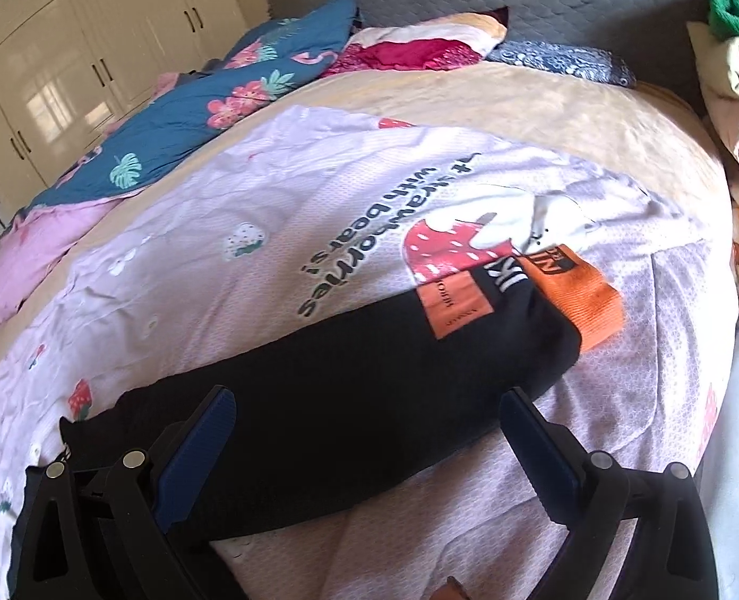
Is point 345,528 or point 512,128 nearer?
point 345,528

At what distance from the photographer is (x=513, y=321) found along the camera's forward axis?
0.19 meters

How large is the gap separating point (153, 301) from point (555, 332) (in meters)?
0.41

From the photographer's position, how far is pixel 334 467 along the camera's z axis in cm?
16.5

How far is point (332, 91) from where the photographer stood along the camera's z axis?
2.413 ft

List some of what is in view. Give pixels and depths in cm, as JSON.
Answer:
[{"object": "orange ribbed cuff", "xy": [576, 297], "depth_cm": 17.5}]

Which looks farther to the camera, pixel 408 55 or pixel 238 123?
pixel 238 123

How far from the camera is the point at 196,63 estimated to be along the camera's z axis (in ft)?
5.80

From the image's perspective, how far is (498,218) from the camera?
26.6cm

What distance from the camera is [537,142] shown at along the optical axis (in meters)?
0.34

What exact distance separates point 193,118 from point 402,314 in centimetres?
86.4

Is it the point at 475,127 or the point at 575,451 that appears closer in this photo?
the point at 575,451

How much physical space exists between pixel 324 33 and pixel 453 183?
3.369 ft

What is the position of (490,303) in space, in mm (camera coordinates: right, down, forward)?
(80, 2, 204)

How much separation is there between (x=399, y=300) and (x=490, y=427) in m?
0.12

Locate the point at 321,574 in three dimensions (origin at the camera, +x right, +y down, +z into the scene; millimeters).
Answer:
(-25, 145, 125)

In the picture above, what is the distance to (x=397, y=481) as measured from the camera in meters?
0.15

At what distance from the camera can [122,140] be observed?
65.2cm
